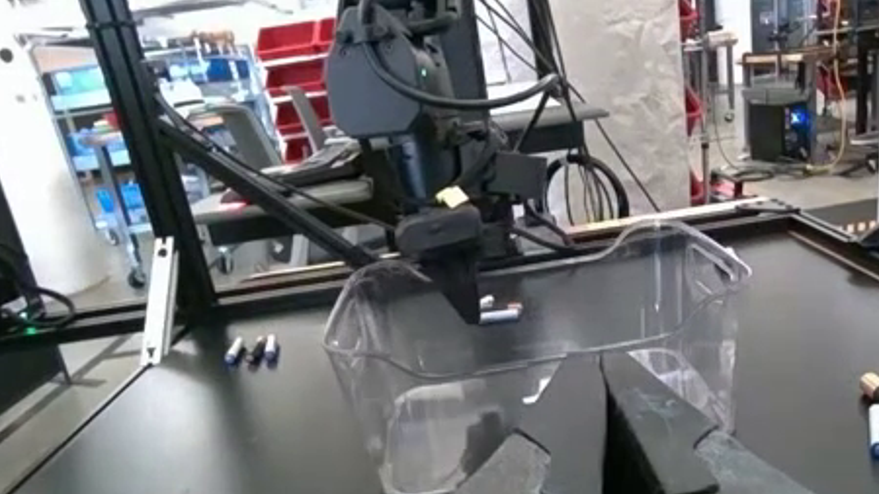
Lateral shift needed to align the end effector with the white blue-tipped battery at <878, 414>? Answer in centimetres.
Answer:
For the fingers to line up with the white blue-tipped battery at <878, 414>, the hand should shift 20.1 cm to the right.
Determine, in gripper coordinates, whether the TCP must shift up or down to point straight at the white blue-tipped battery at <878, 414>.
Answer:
In the gripper's own frame, pointing straight at the white blue-tipped battery at <878, 414> requires the gripper to move down.
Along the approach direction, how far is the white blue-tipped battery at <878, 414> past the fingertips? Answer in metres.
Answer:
Moving straight along its axis, the tool tip reaches the level of the white blue-tipped battery at <878, 414> after 0.231 m.
